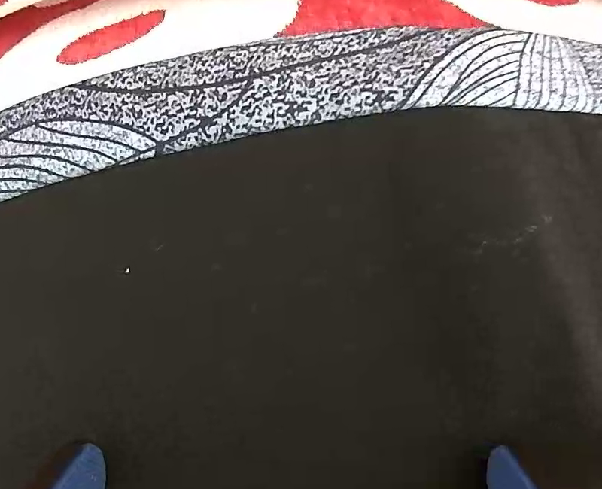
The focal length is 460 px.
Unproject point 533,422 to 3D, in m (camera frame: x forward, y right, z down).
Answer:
(0.122, 0.072, 0.052)

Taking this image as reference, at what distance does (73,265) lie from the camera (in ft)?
0.479

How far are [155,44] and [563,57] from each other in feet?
0.637

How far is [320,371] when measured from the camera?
12.8cm

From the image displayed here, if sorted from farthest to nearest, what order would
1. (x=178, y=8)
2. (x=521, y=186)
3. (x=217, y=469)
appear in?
(x=178, y=8) → (x=521, y=186) → (x=217, y=469)

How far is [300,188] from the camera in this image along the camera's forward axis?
153 millimetres

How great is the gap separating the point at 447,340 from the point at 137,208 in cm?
11.0

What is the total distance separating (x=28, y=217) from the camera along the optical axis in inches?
6.15

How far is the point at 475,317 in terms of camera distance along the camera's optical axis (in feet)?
0.438

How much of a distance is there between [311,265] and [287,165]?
0.038 metres

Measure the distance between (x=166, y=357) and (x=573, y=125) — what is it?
17.9 cm

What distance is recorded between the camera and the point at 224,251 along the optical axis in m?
0.145

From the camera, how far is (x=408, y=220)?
146 mm

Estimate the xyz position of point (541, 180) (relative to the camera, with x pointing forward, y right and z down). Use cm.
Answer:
(15.4, 8.7, -2.6)

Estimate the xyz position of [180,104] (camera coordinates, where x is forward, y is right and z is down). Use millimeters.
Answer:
(163, -44, -52)

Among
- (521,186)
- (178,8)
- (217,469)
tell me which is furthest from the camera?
(178,8)

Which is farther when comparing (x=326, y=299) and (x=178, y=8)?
(x=178, y=8)

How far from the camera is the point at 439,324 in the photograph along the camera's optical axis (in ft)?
0.435

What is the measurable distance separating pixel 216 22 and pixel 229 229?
0.429ft

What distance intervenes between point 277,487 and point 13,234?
5.20 inches

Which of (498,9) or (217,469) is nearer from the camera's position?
(217,469)

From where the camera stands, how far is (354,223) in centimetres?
14.7
